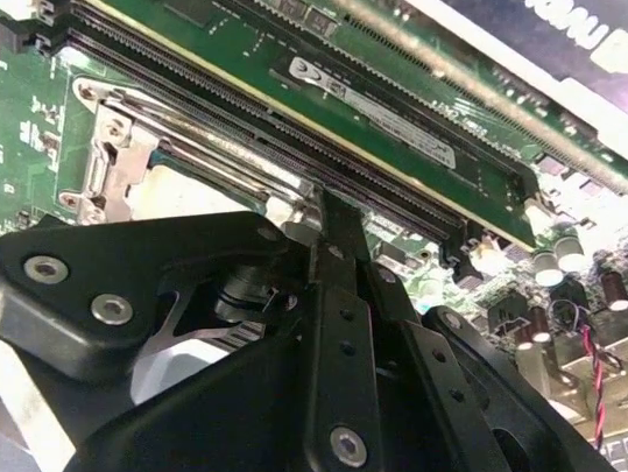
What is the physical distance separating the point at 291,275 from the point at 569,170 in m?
0.09

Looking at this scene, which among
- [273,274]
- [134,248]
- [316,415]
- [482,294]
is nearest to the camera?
[316,415]

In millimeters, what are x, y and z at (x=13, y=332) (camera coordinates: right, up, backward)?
(-46, -15, -69)

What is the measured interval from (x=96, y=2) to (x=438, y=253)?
0.12 metres

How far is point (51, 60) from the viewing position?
140 mm

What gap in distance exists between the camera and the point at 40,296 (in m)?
0.07

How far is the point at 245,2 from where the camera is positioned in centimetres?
11.6

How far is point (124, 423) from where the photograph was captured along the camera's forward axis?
6.0 cm

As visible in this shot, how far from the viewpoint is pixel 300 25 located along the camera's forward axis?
120mm

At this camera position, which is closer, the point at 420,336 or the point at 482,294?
the point at 420,336

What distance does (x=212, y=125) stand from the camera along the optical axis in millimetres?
144

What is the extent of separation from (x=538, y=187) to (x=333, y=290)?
7.4 cm

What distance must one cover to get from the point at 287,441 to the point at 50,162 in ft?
0.50

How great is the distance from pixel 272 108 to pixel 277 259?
0.05 m

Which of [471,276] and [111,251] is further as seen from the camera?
[471,276]

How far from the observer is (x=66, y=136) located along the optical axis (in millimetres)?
161

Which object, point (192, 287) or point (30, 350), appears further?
point (192, 287)

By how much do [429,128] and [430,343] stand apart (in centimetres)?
5.8

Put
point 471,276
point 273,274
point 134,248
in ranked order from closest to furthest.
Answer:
point 134,248
point 273,274
point 471,276

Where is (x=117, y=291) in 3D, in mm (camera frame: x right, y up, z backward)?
(-33, -9, -75)

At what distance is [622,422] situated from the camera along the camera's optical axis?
0.16 m

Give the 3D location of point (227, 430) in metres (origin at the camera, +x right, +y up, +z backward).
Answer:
(-0.013, -0.028, -0.066)

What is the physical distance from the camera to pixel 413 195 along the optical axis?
0.478ft
